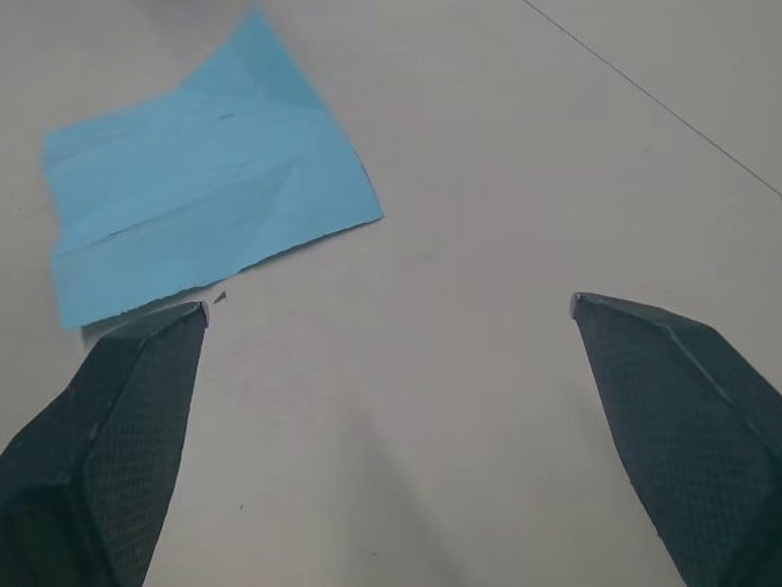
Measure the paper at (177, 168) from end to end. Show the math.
True size ≈ 12.9 cm
Endpoints: (59, 214), (326, 111)
Apparent size = √((326 − 59)² + (214 − 111)²) = 286 px
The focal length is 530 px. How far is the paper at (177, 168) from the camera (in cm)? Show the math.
Depth = focal length × true size / apparent size = 530 × 12.9 / 286 = 23.9 cm
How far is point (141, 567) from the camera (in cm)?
7.0
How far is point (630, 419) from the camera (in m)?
0.083
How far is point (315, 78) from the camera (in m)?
0.263
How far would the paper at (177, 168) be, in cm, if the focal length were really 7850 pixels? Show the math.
Depth = focal length × true size / apparent size = 7850 × 12.9 / 286 = 354.1 cm
